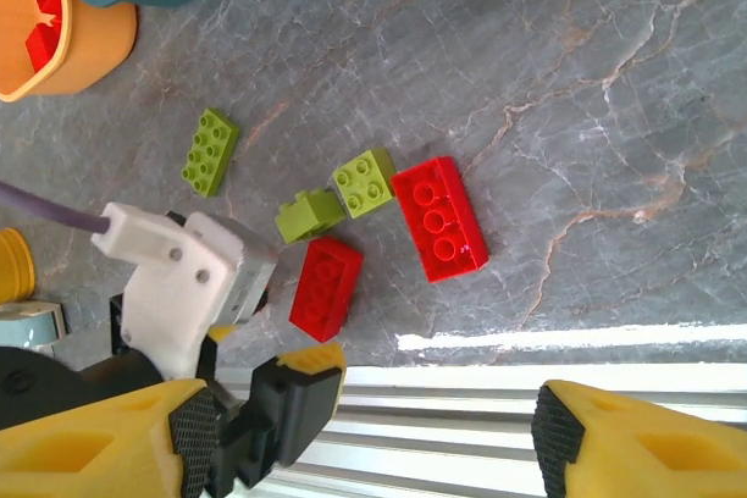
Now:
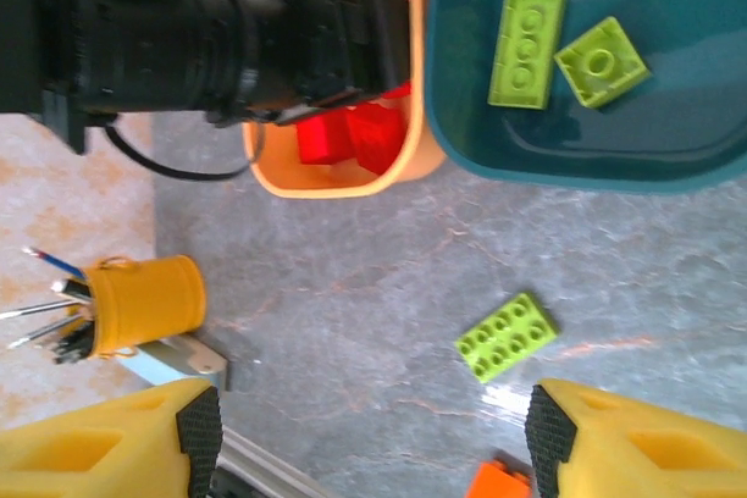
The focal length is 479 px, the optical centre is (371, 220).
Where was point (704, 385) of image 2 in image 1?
[317, 116]
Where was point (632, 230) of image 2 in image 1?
[252, 26]
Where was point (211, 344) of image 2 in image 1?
[47, 298]
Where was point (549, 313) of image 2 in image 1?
[230, 118]
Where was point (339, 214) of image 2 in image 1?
[96, 120]
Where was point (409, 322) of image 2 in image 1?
[160, 183]
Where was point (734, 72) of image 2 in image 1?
out of view
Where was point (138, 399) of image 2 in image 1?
on the gripper
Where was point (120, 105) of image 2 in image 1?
moved
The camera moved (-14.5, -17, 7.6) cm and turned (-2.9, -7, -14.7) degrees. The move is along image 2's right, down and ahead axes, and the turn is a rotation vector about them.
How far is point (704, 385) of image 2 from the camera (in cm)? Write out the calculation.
Match in image 1: (317, 116)
Lens distortion: small
With the camera's turn undone = (317, 116) rotated by (2.9, 7, 14.7) degrees = (406, 88)
Parallax in x = 406 − 704 = -298 px
Pixels from centre = 406 − 371 = 35 px
Depth = (focal length × move right − pixels from centre × move ahead) / parallax = (479 × (-14.5) − 35 × 7.6) / (-298) = (-6945.5 − 266) / (-298) = -7211.5 / (-298) = 24.2 cm
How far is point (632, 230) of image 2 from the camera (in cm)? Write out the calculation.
Match in image 1: (252, 26)
Lens distortion: small
With the camera's turn undone = (252, 26) rotated by (2.9, 7, 14.7) degrees = (366, -16)
Parallax in x = 366 − 632 = -266 px
Pixels from centre = 366 − 371 = -5 px
Depth = (focal length × move right − pixels from centre × move ahead) / parallax = (479 × (-14.5) − (-5) × 7.6) / (-266) = (-6945.5 − (-38)) / (-266) = -6907.5 / (-266) = 26.0 cm
